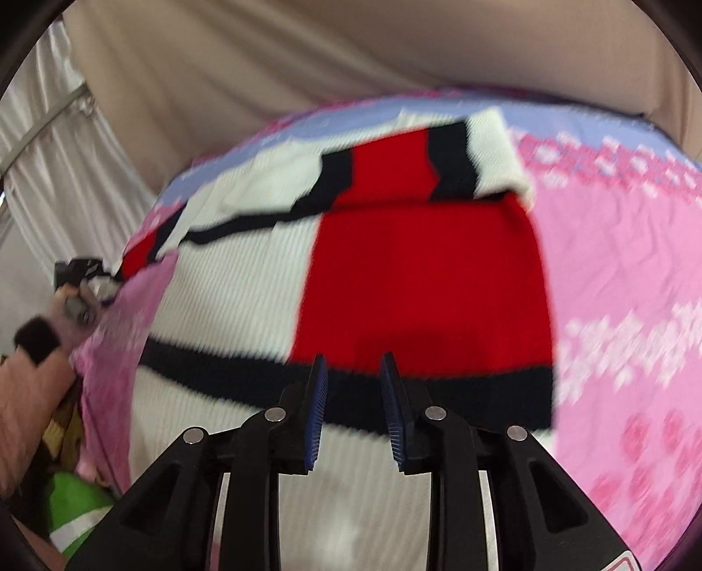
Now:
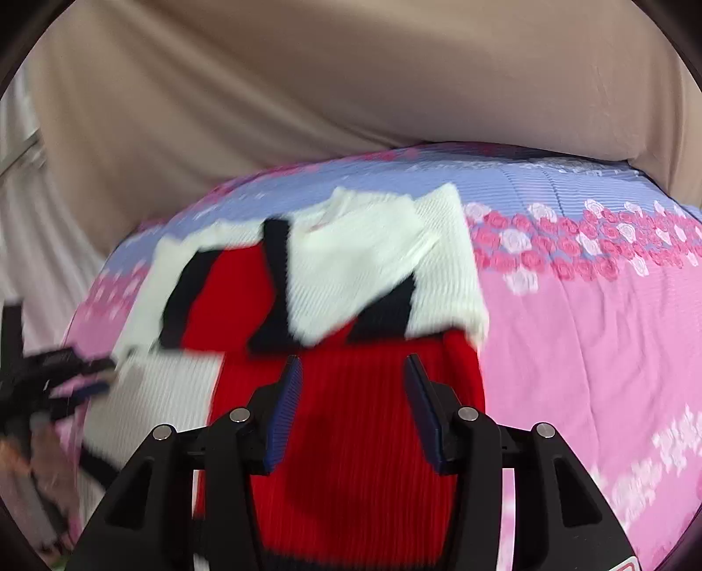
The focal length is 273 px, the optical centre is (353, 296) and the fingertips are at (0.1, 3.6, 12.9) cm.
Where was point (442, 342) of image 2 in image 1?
[500, 202]
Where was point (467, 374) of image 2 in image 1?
[522, 225]
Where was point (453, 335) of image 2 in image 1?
[509, 197]
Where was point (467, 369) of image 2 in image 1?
[522, 222]
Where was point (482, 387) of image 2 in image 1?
[534, 235]
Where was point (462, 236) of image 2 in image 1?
[508, 141]
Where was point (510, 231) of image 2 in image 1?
[543, 147]
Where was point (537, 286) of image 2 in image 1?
[566, 184]
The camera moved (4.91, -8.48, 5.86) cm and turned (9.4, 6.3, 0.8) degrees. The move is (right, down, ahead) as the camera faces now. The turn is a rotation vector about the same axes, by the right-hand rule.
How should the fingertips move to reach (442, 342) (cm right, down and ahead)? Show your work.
In image 1: (500, 202)
Lens distortion: too large to triangulate
Depth by eye: about 19.1 cm
Right of the camera: about 6.5 cm
Down from the camera: about 3.4 cm
From the fingertips = (right, down, depth) - fingertips = (6.5, 3.4, 19.1) - (0.1, 3.6, 12.9) = (6.4, -0.2, 6.2) cm
Would closing now pinch that exact spot? no
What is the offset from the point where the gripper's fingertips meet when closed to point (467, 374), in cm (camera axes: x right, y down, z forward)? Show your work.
In image 1: (522, 225)
Lens distortion: too large to triangulate
Depth by eye: about 16.6 cm
Right of the camera: about 7.7 cm
Down from the camera: about 5.2 cm
From the fingertips = (right, down, depth) - fingertips = (7.7, 5.2, 16.6) - (0.1, 3.6, 12.9) = (7.6, 1.6, 3.7) cm
Would closing now pinch that exact spot? no
